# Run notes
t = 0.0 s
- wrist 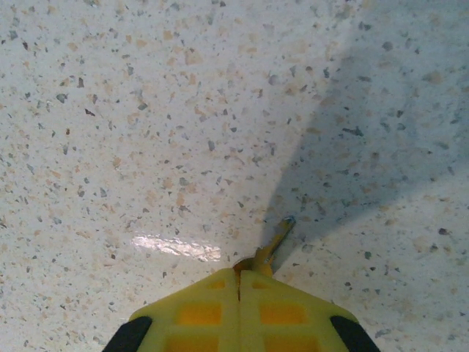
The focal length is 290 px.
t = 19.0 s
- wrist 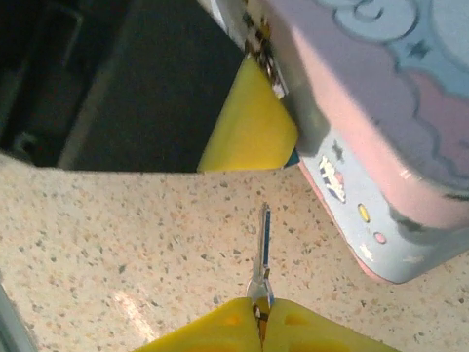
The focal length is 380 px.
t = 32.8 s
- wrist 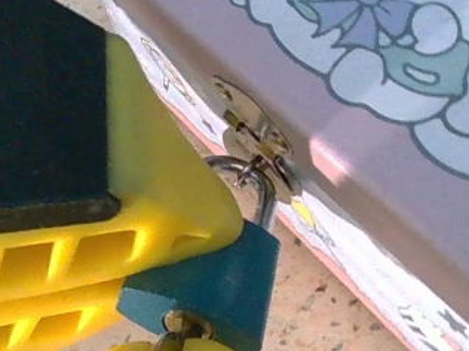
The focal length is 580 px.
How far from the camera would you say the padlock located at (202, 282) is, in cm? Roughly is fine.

10 centimeters

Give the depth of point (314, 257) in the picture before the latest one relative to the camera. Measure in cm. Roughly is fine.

18 centimeters

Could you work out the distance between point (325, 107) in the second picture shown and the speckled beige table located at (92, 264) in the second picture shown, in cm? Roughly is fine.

17 centimeters

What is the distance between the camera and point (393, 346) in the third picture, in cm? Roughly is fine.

16 centimeters

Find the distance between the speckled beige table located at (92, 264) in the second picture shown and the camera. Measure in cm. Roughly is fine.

22 centimeters

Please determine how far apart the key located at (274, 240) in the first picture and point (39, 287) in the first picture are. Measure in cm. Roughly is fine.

11 centimeters

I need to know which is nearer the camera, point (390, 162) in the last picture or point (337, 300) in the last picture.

point (390, 162) in the last picture

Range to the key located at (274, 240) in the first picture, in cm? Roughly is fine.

9 centimeters

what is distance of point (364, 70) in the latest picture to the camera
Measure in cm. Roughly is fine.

10 centimeters

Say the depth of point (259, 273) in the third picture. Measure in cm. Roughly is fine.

10 centimeters

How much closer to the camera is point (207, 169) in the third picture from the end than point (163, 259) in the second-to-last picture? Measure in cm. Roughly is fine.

11 centimeters

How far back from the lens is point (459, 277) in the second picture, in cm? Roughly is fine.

16 centimeters

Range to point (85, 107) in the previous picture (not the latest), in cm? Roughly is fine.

10 centimeters

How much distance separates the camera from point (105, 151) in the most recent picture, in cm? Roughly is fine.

8 centimeters

